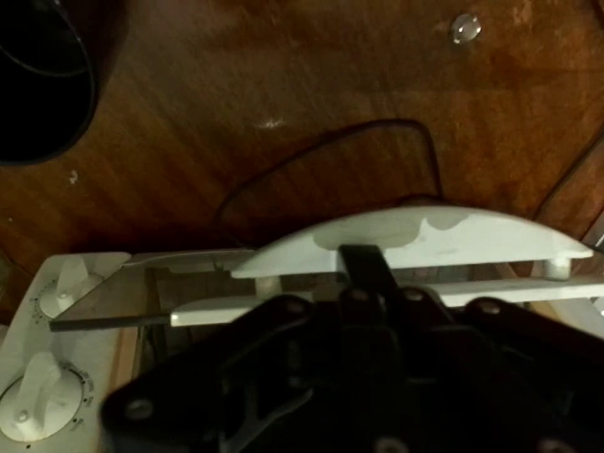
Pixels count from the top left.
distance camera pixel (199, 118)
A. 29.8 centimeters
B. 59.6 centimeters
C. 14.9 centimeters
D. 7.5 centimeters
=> A
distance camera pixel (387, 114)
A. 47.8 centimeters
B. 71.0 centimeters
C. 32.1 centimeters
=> C
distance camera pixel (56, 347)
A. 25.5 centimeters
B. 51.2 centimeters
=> A
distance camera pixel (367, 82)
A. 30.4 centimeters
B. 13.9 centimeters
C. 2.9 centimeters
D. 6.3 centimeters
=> A
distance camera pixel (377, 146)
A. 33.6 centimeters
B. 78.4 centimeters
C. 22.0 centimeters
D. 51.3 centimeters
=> A
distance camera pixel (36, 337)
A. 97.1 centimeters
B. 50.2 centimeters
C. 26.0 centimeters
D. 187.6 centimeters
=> C
